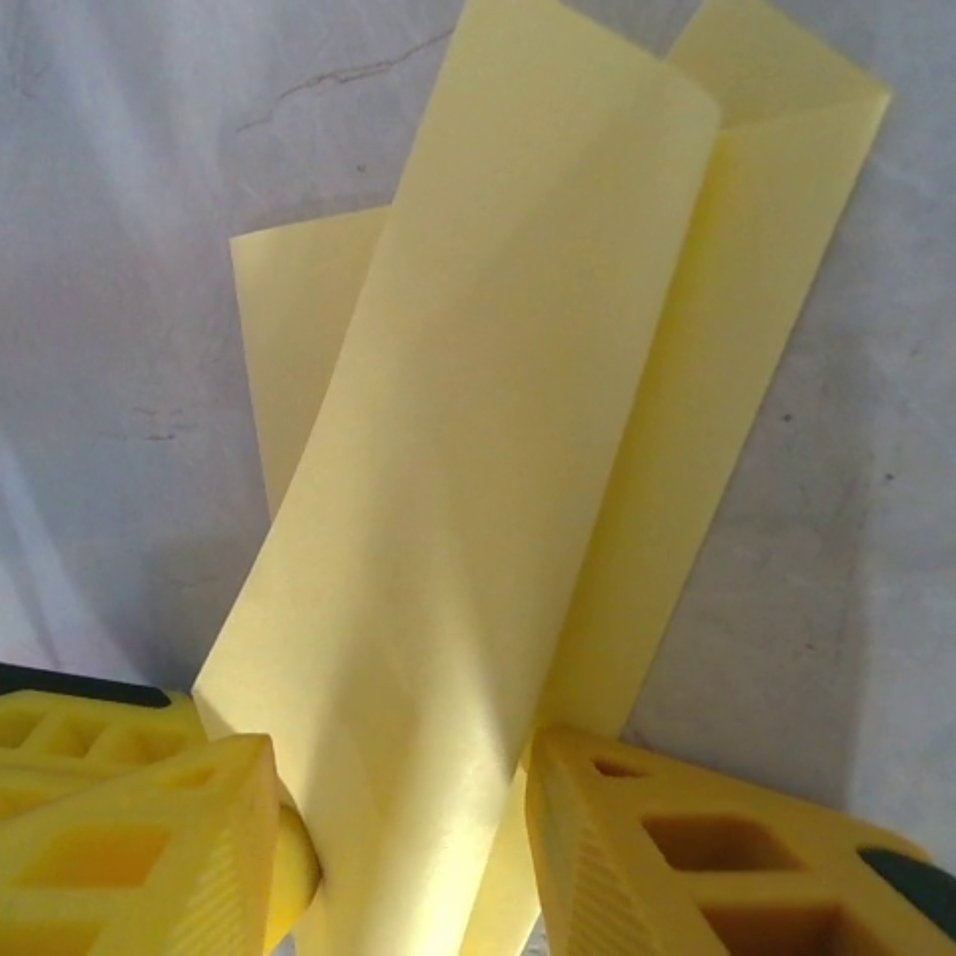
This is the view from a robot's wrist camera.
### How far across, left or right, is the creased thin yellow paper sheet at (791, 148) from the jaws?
right by 0.030 m

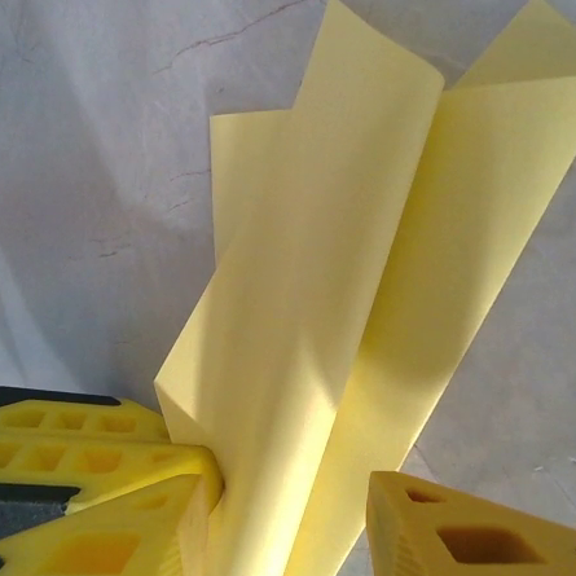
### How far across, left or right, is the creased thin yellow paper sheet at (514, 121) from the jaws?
right by 0.034 m

